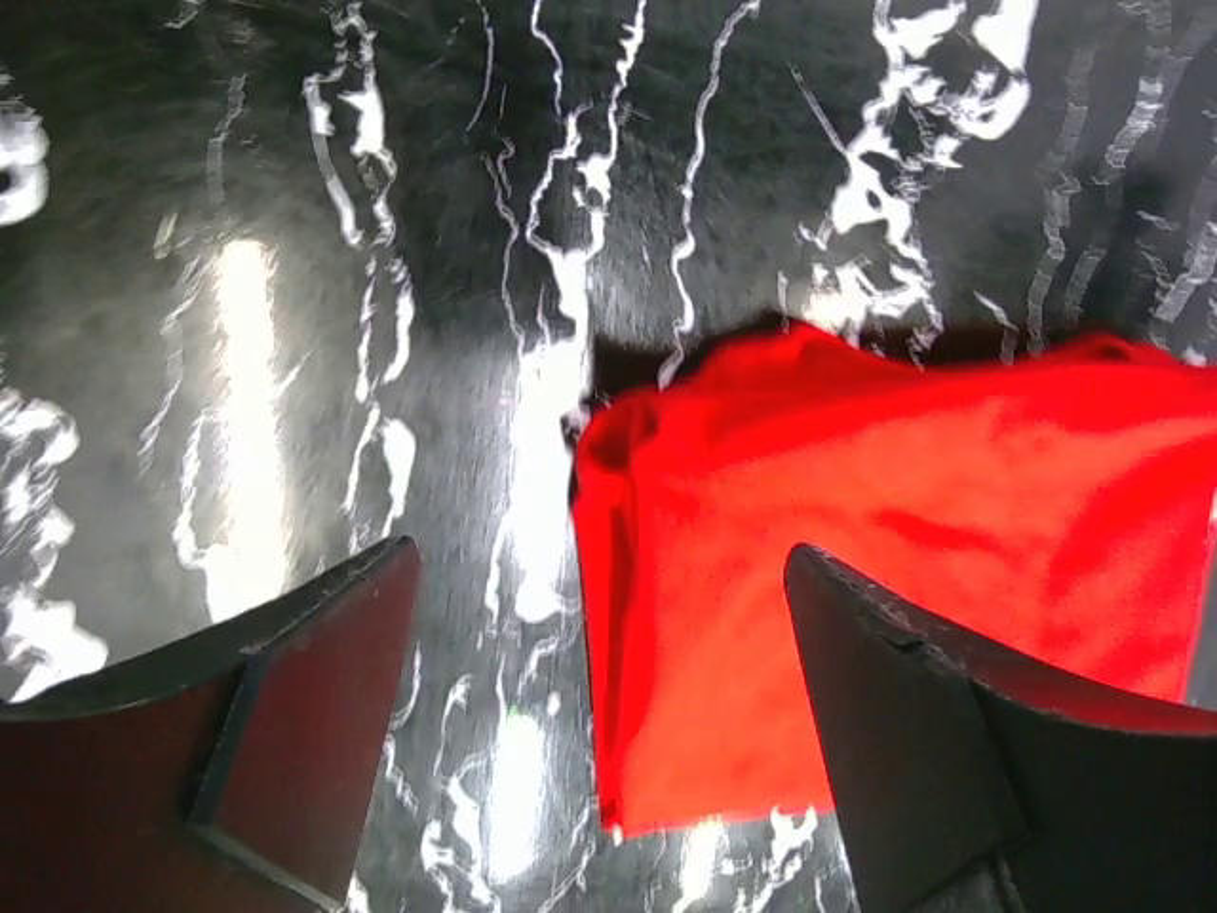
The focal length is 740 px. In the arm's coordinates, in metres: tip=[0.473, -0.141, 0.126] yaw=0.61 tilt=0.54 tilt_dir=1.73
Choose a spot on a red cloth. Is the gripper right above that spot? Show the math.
Red cloth: at (1029, 499)
Spot straight below the gripper: (524, 403)
Offset right in the image ≈ 0.177 m
Offset up in the image ≈ -0.037 m
Image right, in the arm's axes = (cos(yaw), sin(yaw)) = (cos(0.61), sin(0.61)) = (0.820, 0.573)
Image up, in the arm's axes = (-sin(yaw), cos(yaw)) = (-0.573, 0.820)
Move = offset right × image right + offset up × image up = 0.177 × (0.820, 0.573) + (-0.037) × (-0.573, 0.820) = (0.166, 0.071) m
Target = tip + move = (0.473, -0.141) + (0.166, 0.071) = (0.639, -0.070) m
Length of the move = √(0.166² + 0.071²) = 0.181 m
Lined up (within 0.02 m)? 0.181 ≥ 0.02, so no
